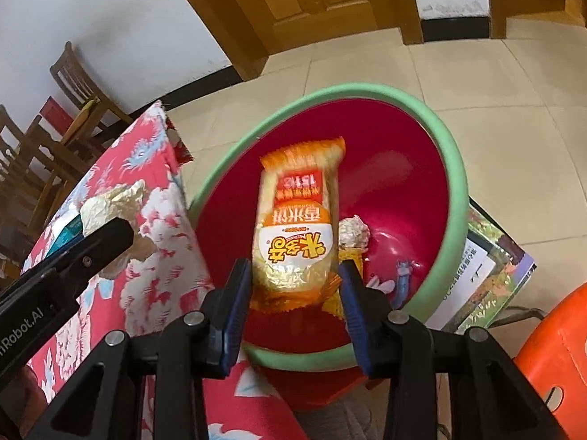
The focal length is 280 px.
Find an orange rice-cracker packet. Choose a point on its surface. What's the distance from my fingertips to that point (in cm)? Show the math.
Where the fingertips would meet: at (296, 272), depth ≈ 12.9 cm
Orange rice-cracker packet: at (295, 246), depth ≈ 12.3 cm
Ahead = object depth - fingertip depth = 12.3 - 12.9 = -0.6 cm
Right of the fingertips ≈ -0.1 cm
Down from the fingertips ≈ -1.4 cm
Total distance = sqrt(ahead^2 + right^2 + down^2) = sqrt((-0.6)^2 + (-0.1)^2 + (-1.4)^2) = 1.5 cm
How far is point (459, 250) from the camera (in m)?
0.137
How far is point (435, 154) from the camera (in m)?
0.182
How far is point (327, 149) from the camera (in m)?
0.155
